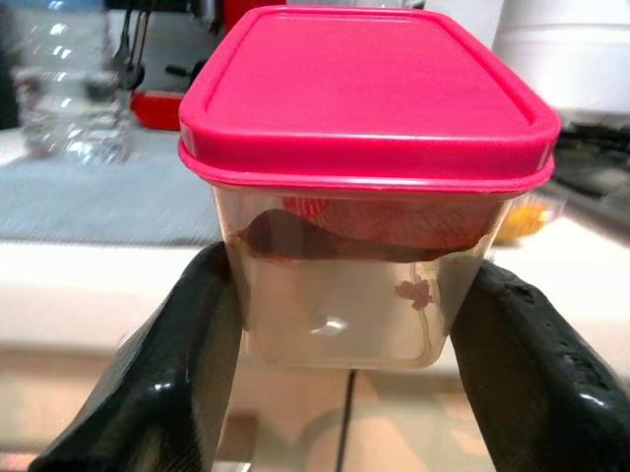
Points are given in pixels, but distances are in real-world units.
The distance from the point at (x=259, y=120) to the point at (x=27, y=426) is 20 centimetres.
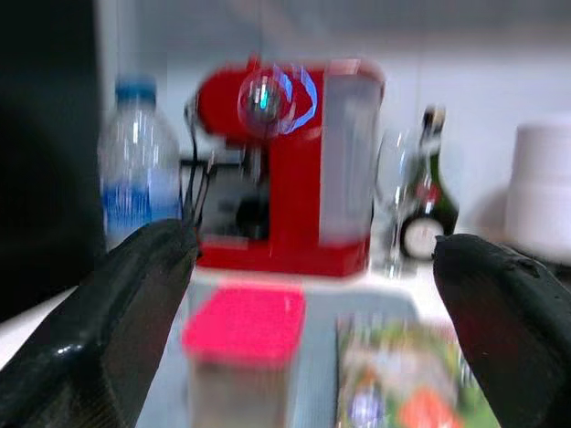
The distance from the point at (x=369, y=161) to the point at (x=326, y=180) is 7 centimetres.
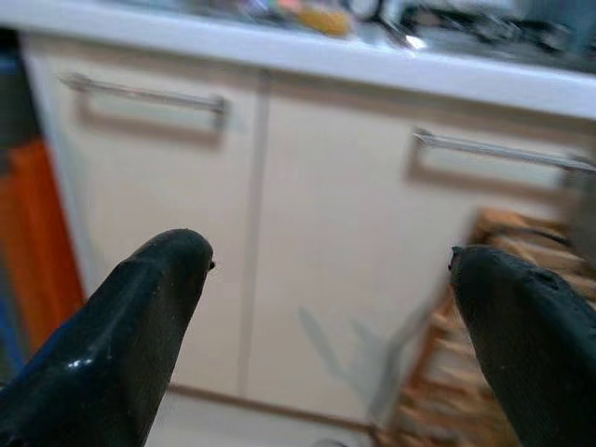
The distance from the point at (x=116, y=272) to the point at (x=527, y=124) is 48 centimetres.
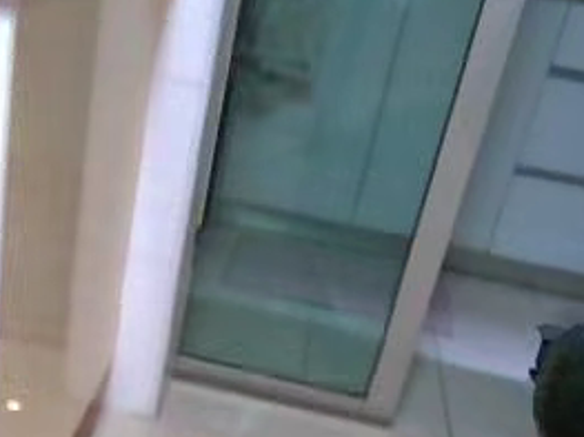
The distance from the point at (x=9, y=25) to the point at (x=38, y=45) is 6 centimetres.
